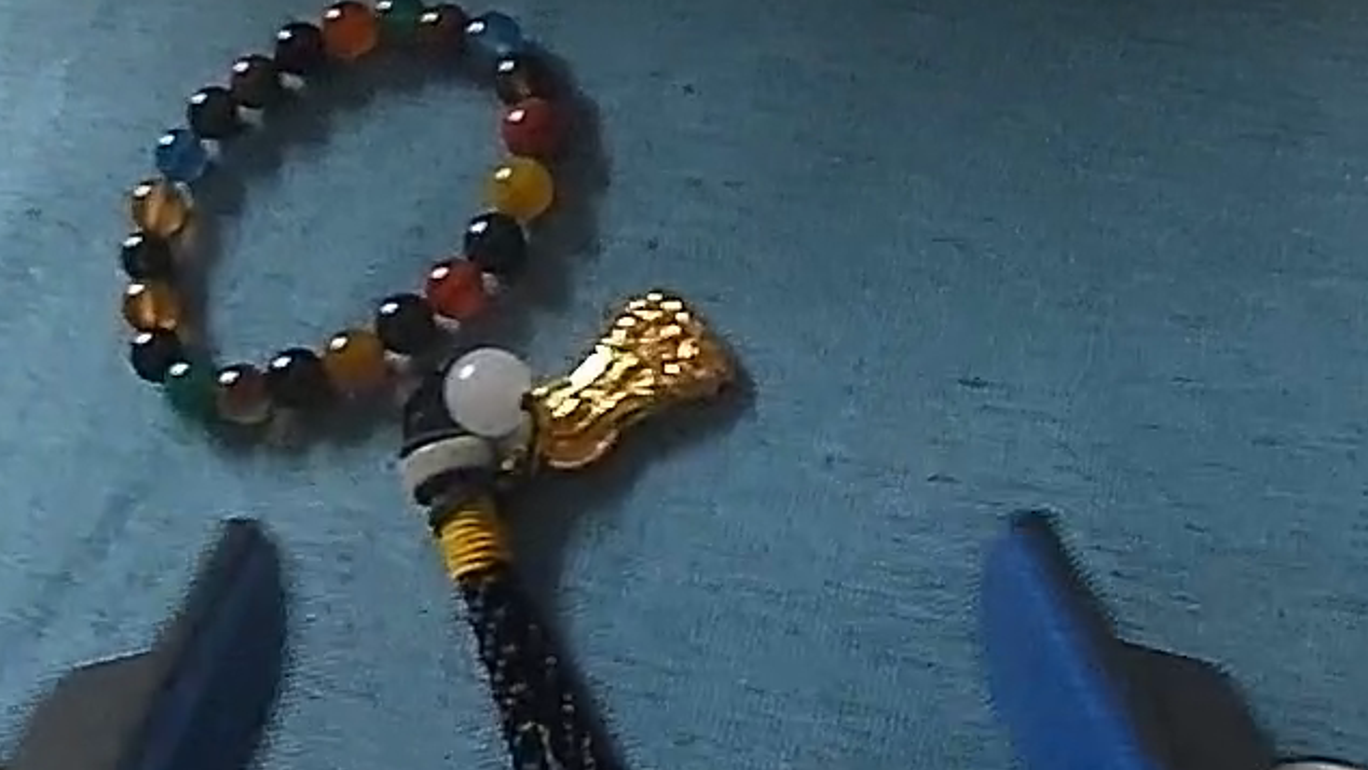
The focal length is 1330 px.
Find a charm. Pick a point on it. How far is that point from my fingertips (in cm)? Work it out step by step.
Where the fingertips would meet: pixel (641, 561), depth ≈ 12.9 cm
Charm: pixel (652, 363), depth ≈ 15.8 cm
Forward = object depth − fingertip depth = 15.8 − 12.9 = 2.9 cm
Right of the fingertips ≈ 0.2 cm
Down from the fingertips ≈ -1.6 cm
Total distance = √(forward² + right² + down²) = √(2.9² + 0.2² + (-1.6)²) = 3.3 cm
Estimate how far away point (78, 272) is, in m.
0.19
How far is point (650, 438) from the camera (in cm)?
15.6
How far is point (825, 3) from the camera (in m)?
0.18
